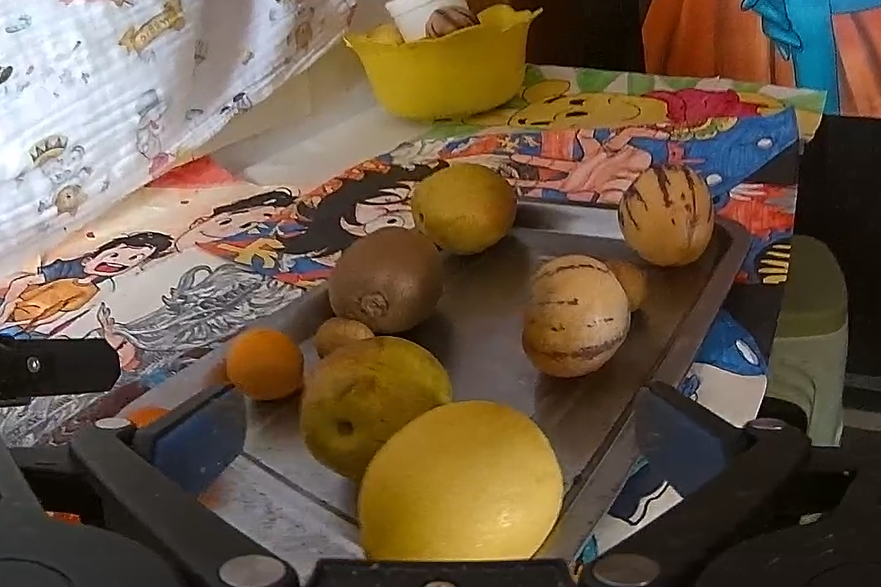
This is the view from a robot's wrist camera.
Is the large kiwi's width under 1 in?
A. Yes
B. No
B.
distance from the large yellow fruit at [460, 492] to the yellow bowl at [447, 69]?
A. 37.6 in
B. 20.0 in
B.
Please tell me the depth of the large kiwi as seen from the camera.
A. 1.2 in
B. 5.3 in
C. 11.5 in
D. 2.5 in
C.
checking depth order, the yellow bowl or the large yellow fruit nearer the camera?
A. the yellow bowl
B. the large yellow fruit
B.
